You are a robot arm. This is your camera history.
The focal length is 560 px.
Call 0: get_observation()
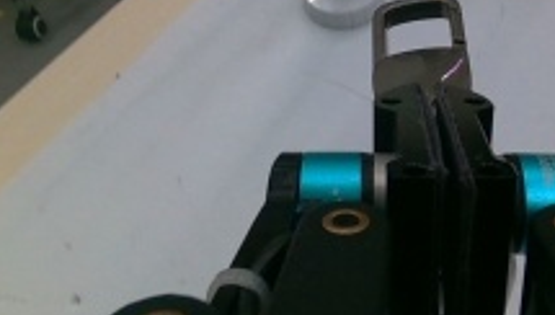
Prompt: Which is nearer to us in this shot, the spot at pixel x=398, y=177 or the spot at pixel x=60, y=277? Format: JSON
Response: {"result": "spot at pixel x=398, y=177"}

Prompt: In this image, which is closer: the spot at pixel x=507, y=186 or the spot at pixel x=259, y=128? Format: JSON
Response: {"result": "spot at pixel x=507, y=186"}

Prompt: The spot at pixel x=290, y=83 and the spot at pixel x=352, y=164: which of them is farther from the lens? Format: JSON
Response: {"result": "spot at pixel x=290, y=83"}

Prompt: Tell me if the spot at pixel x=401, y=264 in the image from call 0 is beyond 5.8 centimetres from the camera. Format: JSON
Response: {"result": true}

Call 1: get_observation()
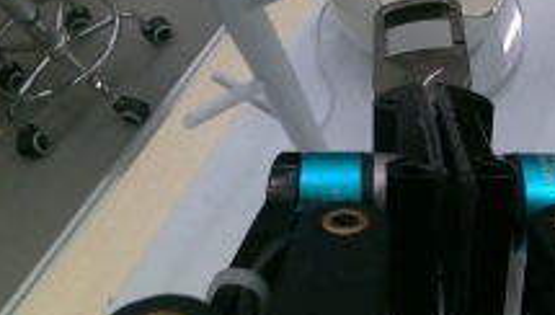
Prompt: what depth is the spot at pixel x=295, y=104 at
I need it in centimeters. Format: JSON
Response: {"result_cm": 31.3}

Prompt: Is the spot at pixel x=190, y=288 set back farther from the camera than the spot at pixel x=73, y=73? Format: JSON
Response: {"result": false}

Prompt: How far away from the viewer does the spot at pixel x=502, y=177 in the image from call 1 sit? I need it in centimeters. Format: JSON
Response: {"result_cm": 7.4}

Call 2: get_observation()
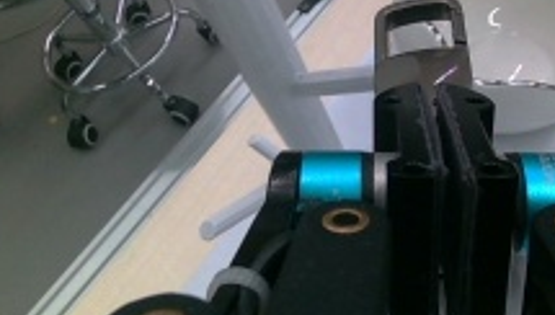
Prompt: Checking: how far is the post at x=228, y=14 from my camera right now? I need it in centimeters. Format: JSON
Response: {"result_cm": 14.9}

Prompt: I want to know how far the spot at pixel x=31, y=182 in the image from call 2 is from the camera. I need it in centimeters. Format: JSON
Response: {"result_cm": 136.3}

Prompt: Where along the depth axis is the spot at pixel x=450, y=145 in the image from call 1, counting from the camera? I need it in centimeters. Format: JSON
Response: {"result_cm": 8.6}

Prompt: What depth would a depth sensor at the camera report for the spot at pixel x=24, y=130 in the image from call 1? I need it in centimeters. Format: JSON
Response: {"result_cm": 134.3}

